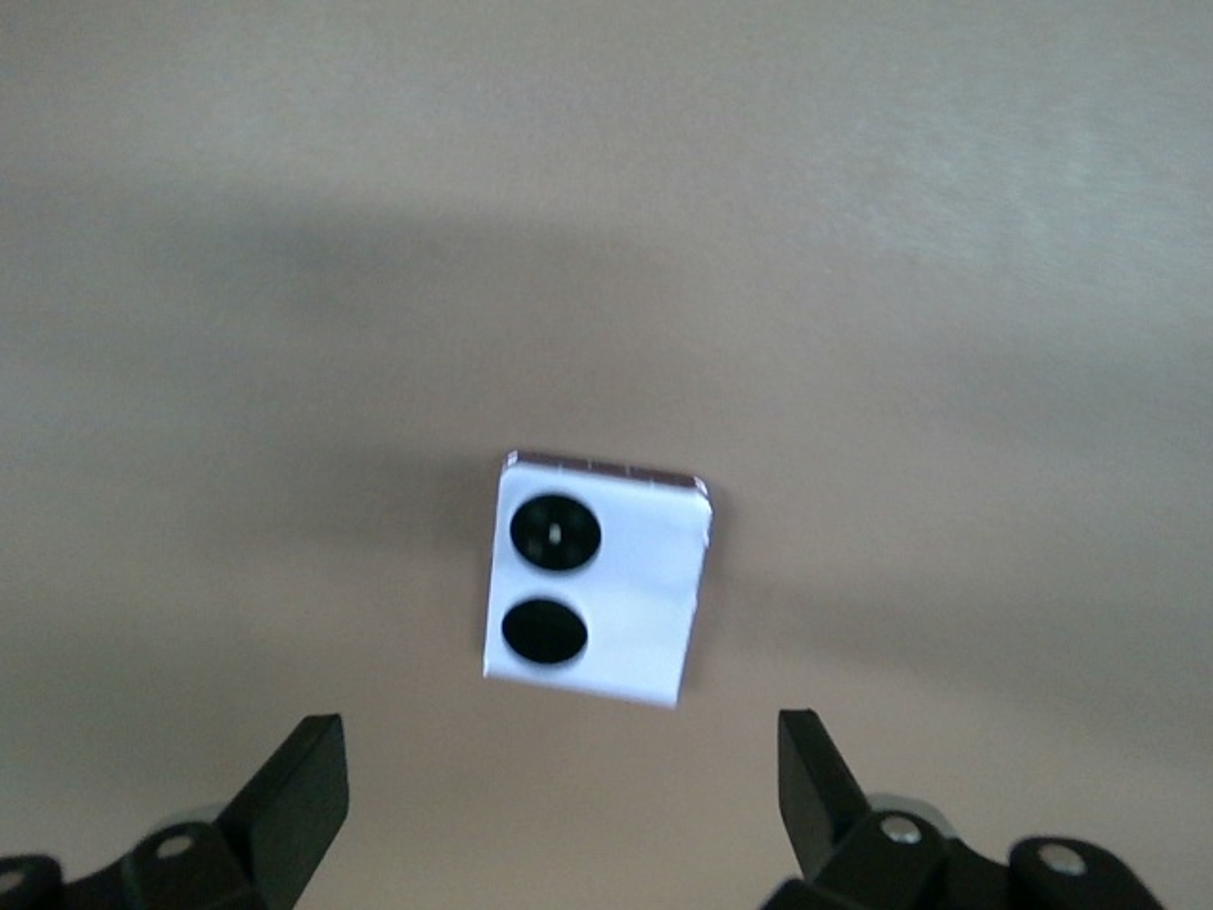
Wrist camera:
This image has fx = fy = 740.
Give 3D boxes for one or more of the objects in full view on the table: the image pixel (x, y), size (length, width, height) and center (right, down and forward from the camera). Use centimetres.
- white box: [596, 577]; [8.5, 7.2, 1.7]; [-0.4, 4.4, 26.2] cm

